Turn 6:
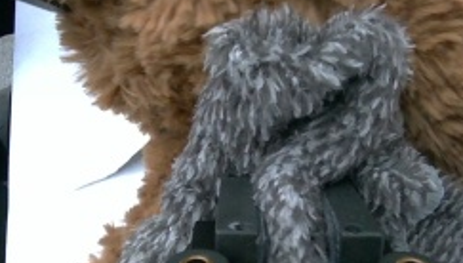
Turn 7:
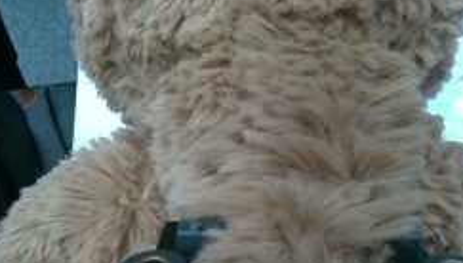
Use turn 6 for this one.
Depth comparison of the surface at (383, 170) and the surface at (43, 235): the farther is the surface at (43, 235).
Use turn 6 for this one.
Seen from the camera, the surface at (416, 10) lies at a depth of 0.11 m.
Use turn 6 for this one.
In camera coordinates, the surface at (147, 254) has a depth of 0.08 m.
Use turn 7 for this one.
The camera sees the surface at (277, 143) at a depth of 0.08 m.
